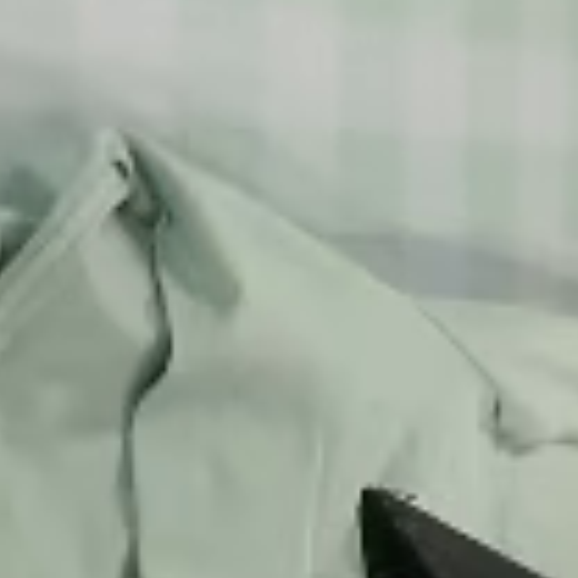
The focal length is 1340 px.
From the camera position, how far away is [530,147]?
538mm

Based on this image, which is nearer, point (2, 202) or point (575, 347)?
point (2, 202)

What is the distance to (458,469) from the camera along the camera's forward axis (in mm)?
504

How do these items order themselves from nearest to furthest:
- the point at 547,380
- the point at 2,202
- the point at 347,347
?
1. the point at 2,202
2. the point at 347,347
3. the point at 547,380

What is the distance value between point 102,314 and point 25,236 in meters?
0.034

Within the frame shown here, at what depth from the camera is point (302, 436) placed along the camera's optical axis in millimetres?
432

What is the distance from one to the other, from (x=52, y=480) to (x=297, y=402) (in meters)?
0.097

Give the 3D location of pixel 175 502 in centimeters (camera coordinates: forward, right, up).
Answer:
(39.6, -3.4, -6.4)

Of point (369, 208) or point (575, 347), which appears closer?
point (369, 208)

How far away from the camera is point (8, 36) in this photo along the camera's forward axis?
1.123 ft

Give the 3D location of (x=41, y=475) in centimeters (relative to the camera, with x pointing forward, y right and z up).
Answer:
(35.5, -6.7, -5.0)

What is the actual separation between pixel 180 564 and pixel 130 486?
0.033 meters

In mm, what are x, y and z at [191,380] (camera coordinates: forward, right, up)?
(394, -29, -27)

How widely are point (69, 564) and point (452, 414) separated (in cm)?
18.1

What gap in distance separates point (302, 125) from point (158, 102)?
0.065 m

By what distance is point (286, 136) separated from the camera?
0.428 m

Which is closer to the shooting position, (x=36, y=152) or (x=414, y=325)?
(x=36, y=152)

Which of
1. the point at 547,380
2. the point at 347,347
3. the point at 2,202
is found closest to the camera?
the point at 2,202

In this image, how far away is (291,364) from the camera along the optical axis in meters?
0.421

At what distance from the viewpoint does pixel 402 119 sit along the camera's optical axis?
47.4 cm

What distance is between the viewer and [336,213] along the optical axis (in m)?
0.449

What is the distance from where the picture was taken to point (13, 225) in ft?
1.124

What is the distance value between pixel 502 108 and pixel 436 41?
0.049 metres
